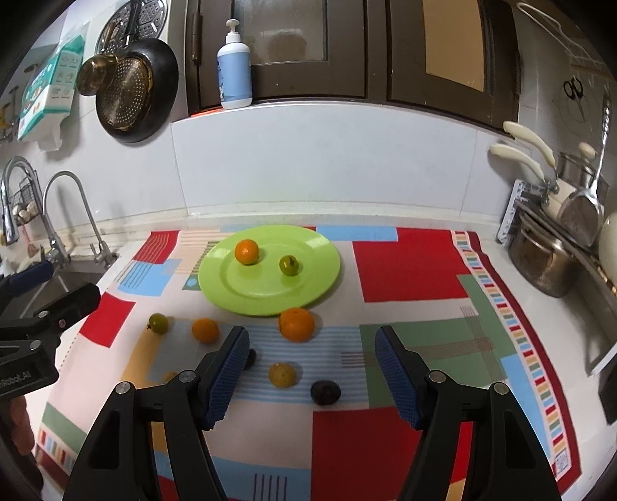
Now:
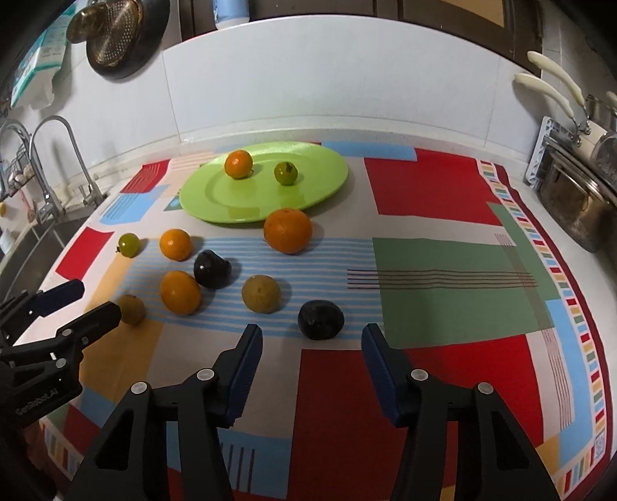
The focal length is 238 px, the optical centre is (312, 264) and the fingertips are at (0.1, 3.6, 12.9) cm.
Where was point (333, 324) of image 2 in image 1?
[334, 395]
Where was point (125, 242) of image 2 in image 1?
[156, 321]
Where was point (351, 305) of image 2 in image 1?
[345, 379]
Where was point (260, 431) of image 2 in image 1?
[288, 464]
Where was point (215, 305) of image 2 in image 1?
[245, 381]
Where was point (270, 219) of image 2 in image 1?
[284, 318]
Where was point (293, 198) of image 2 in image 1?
[296, 290]
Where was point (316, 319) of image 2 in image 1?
[322, 392]
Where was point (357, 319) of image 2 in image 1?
[350, 389]
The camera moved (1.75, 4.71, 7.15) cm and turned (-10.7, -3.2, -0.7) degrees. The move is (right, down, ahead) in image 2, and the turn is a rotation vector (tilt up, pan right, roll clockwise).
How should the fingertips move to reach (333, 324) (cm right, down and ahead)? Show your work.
In image 1: (334, 395)
Lens distortion: too large to triangulate
Estimated depth ≈ 14.0 cm
Right of the camera = (x - centre x) · depth / focal length = (333 - 312) · 14.0 / 238 = 1.2 cm
Down from the camera = (y - centre y) · depth / focal length = (324 - 264) · 14.0 / 238 = 3.5 cm
Offset = (right, down, depth) - fingertips = (1.2, 3.5, 14.0) - (0.1, 3.6, 12.9) = (1.1, -0.1, 1.1) cm
Between the fingers? maybe
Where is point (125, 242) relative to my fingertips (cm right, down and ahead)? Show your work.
In image 1: (156, 321)
Lens distortion: too large to triangulate
Estimated depth ≈ 20.2 cm
Right of the camera ≈ -20.5 cm
Down from the camera ≈ -2.5 cm
Offset = (right, down, depth) - fingertips = (-20.5, -2.5, 20.2) - (0.1, 3.6, 12.9) = (-20.6, -6.1, 7.3) cm
Between the fingers? no
